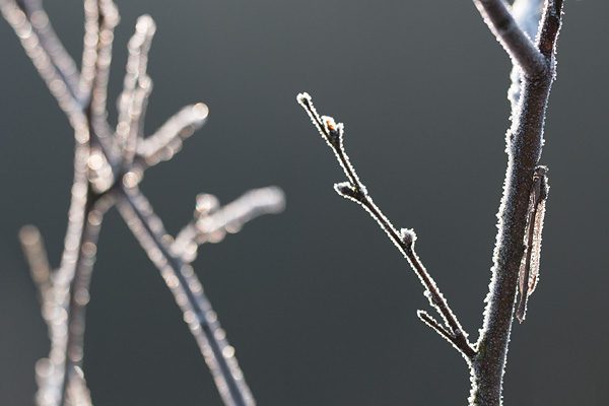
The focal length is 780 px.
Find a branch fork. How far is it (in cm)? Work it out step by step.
Location: (388, 227)
Opposite edges: (300, 93), (471, 357)
Apparent size = sqrt((471 - 300)^2 + (357 - 93)^2) = 315 px
Physical size ≈ 7.3 cm
Distance = focal length * physical size / apparent size = 780 * 7.3 / 315 = 18.1 cm
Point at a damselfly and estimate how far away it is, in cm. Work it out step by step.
Location: (532, 241)
Opposite edges: (522, 320), (542, 167)
Apparent size = sqrt((542 - 522)^2 + (320 - 167)^2) = 154 px
Physical size ≈ 3.5 cm
Distance = focal length * physical size / apparent size = 780 * 3.5 / 154 = 17.7 cm
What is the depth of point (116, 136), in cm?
20.5
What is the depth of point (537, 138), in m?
0.172
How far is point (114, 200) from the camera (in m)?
0.190
